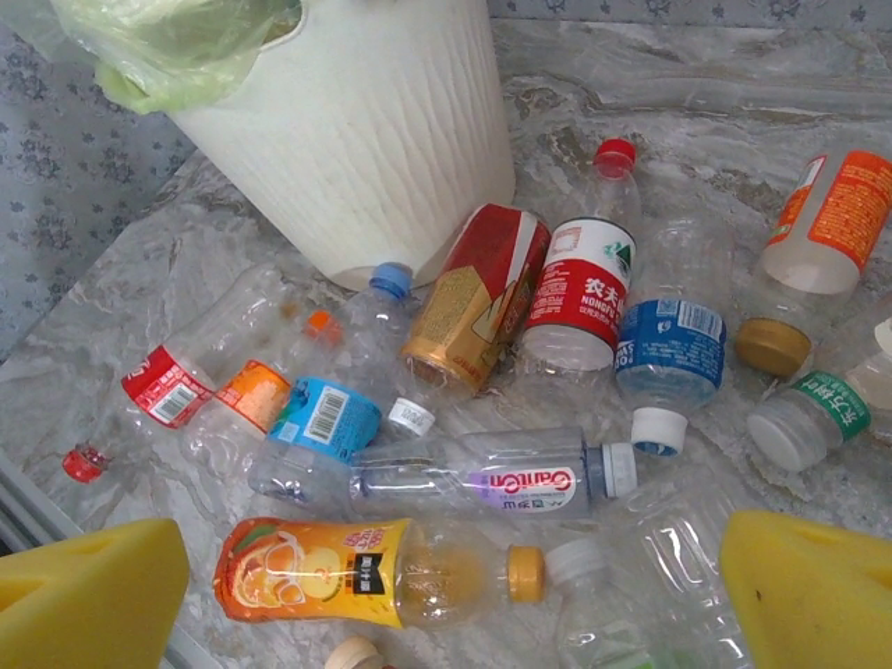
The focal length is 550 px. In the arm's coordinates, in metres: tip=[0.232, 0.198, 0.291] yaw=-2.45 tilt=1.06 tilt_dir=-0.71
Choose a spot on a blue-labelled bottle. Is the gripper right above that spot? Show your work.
Blue-labelled bottle: at (673, 333)
Where the gripper would land: (584, 641)
Gap right in the picture ~ 0.078 m
Gap up in the picture ~ 0.157 m
Picture right, in the arm's axes = (cos(yaw), sin(yaw)) = (cos(-2.45), sin(-2.45)) = (-0.770, -0.638)
Picture up, in the arm's axes = (-sin(yaw), cos(yaw)) = (0.638, -0.770)
Move = gap right * picture right + gap up * picture up = 0.078 * (-0.770, -0.638) + 0.157 * (0.638, -0.770) = (0.040, -0.171) m
New position = tip + move = (0.232, 0.198) + (0.040, -0.171) = (0.272, 0.027) m
Distance to move = sqrt(0.040**2 + (-0.171)**2) = 0.176 m
Lined up (within 0.02 m)? 0.176 >= 0.02, so no
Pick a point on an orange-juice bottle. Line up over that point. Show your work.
Orange-juice bottle: at (397, 572)
Where the gripper would land: (584, 641)
Gap right in the picture ~ -0.097 m
Gap up in the picture ~ 0.038 m
Picture right, in the arm's axes = (cos(yaw), sin(yaw)) = (cos(-2.45), sin(-2.45)) = (-0.770, -0.638)
Picture up, in the arm's axes = (-sin(yaw), cos(yaw)) = (0.638, -0.770)
Move = gap right * picture right + gap up * picture up = -0.097 * (-0.770, -0.638) + 0.038 * (0.638, -0.770) = (0.099, 0.033) m
New position = tip + move = (0.232, 0.198) + (0.099, 0.033) = (0.331, 0.231) m
Distance to move = sqrt(0.099**2 + 0.033**2) = 0.104 m
Lined up to begin with (within 0.02 m)? 0.104 >= 0.02, so no
